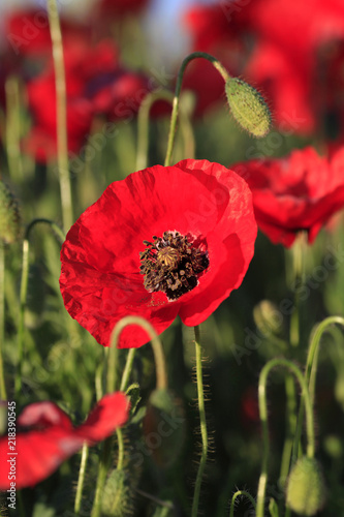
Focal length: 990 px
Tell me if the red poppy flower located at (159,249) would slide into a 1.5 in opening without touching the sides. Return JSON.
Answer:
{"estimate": false}
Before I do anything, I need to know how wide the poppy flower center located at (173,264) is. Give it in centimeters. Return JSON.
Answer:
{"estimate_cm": 2.0}
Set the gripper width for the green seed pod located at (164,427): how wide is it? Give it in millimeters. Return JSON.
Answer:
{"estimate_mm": 11}
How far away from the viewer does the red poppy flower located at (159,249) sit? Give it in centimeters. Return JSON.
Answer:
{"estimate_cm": 29.3}
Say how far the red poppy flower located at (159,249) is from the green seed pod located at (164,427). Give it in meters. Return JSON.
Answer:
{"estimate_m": 0.054}
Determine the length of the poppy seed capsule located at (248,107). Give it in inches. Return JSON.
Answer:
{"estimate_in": 0.7}
